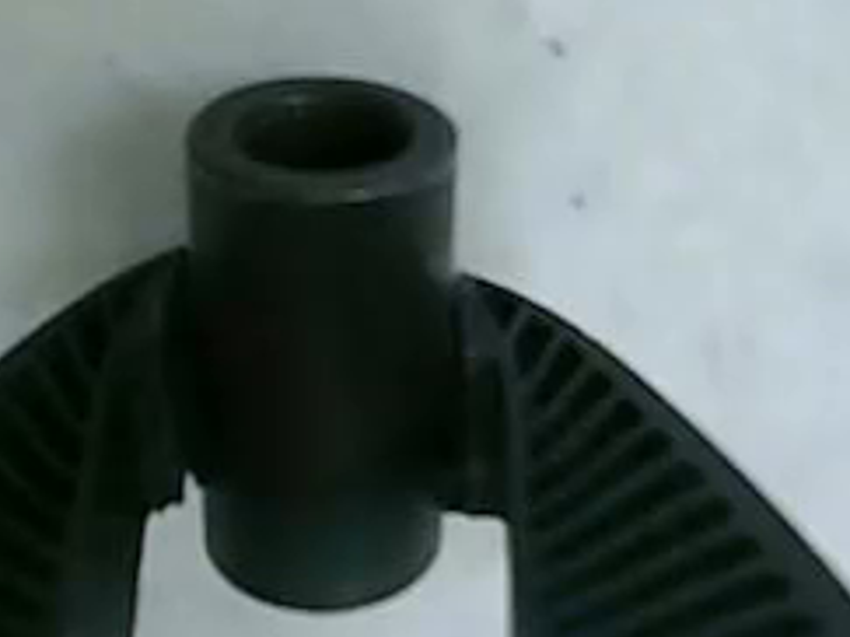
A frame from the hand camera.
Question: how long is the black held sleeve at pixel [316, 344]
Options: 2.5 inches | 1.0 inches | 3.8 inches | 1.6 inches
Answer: 1.6 inches

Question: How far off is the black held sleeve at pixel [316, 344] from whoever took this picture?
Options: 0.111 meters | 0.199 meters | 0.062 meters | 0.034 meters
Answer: 0.111 meters

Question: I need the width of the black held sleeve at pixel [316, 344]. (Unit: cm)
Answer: 1.9 centimeters

